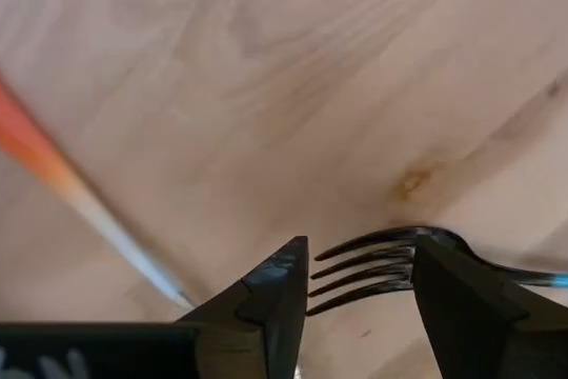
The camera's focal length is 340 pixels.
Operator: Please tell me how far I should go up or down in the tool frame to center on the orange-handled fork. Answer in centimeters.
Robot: 4 up
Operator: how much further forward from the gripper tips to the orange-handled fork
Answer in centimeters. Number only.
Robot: 1
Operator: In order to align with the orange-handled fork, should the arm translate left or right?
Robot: left
